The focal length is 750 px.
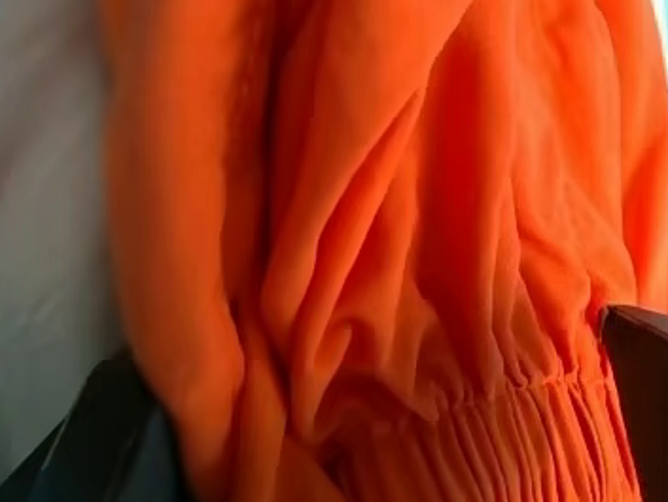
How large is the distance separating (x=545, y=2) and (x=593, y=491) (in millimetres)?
79

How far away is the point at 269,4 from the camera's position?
0.249 feet

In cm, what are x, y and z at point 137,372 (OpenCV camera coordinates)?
(-1.9, 1.2, 7.4)

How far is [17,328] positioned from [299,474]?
0.036m

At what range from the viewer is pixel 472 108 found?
9.4 cm

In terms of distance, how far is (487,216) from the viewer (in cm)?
9.6

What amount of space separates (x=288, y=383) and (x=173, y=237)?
2.2 cm

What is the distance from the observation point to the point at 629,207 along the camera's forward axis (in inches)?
5.52

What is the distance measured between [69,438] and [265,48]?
0.042 m

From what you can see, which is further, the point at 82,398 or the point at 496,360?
the point at 496,360

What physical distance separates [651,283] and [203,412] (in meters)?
0.100

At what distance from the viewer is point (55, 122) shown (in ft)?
0.277

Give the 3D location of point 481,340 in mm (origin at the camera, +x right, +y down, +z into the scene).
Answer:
(19, 12, 96)

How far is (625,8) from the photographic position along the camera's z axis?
0.470 ft

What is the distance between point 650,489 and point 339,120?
2.30 inches

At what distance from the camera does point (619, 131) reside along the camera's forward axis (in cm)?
13.6

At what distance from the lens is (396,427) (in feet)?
0.295

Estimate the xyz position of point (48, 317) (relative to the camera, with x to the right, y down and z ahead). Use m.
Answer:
(-0.033, 0.008, 0.087)

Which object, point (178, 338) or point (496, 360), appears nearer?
point (178, 338)

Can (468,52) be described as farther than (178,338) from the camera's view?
Yes

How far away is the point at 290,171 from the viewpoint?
0.258ft
